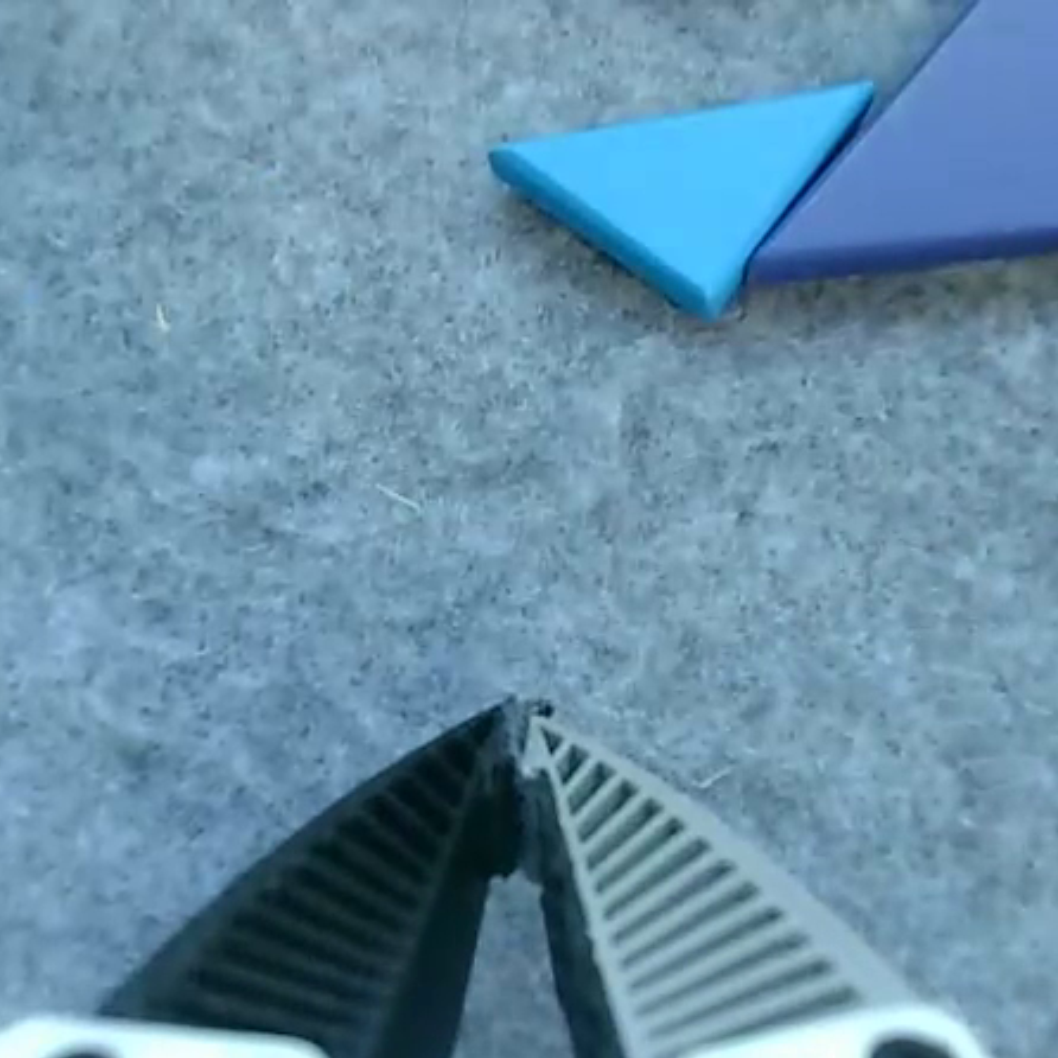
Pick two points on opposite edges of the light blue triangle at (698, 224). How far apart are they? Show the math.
Physical span ≈ 2.4 cm
Opposite edges: (679, 114), (714, 315)
Span in the image = √((714 − 679)² + (315 − 114)²) = 204 px
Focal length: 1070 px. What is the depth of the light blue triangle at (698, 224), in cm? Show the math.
Distance from the camera = focal length × physical span ÷ span in the image = 1070 × 2.4 ÷ 204 = 12.6 cm
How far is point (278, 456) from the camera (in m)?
0.139
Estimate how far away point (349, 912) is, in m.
0.094
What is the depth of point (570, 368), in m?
0.135
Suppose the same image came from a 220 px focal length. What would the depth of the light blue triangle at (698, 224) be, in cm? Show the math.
Distance from the camera = focal length × physical span ÷ span in the image = 220 × 2.4 ÷ 204 = 2.6 cm
